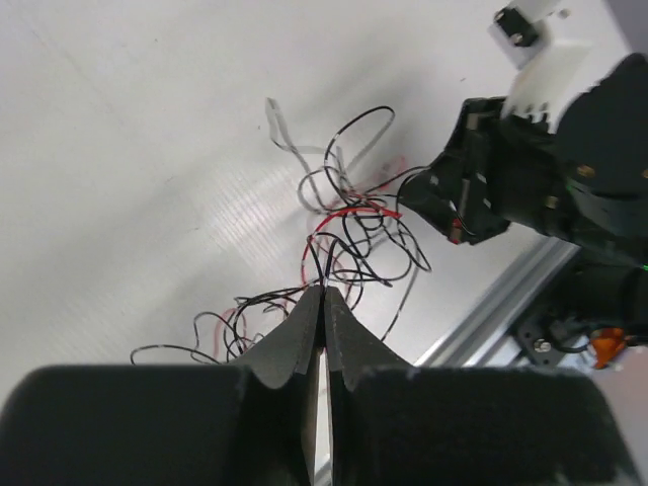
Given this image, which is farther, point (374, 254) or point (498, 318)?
point (498, 318)

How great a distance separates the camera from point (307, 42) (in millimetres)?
349

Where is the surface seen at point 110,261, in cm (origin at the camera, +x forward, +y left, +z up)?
(30.2, 16.5, -0.9)

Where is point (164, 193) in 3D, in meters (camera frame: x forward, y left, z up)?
(0.314, 0.129, 0.044)

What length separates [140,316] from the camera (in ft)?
1.013

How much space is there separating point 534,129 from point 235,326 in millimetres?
265

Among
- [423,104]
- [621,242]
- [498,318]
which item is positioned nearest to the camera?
[621,242]

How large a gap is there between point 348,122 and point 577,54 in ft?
0.593

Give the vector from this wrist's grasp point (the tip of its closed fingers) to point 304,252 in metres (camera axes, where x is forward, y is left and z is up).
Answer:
(0.200, 0.018, 0.014)

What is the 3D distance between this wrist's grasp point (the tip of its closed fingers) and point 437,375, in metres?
0.117

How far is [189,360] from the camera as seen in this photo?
0.321 meters

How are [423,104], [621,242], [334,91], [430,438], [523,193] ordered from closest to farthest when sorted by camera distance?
1. [430,438]
2. [621,242]
3. [523,193]
4. [334,91]
5. [423,104]

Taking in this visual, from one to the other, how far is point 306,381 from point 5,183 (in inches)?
12.57

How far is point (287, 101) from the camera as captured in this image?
1.127 ft

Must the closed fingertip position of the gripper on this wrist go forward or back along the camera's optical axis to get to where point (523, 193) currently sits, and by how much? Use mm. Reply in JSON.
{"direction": "forward", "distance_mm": 102}

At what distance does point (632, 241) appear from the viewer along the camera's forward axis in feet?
0.668

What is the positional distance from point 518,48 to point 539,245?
25.8cm

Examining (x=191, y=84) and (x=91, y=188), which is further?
(x=191, y=84)

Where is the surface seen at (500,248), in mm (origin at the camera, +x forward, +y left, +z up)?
(416, -183, 1)

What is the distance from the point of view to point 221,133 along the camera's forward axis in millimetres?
327

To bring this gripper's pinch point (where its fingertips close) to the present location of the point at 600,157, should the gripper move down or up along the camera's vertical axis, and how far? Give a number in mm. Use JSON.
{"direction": "up", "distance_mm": 56}

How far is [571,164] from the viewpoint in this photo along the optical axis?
175 mm

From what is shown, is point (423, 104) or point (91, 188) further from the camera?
point (423, 104)

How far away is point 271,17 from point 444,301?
12.04 inches

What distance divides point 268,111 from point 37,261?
0.212 meters

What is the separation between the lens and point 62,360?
11.53 inches

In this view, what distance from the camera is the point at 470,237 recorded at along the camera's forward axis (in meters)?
0.285
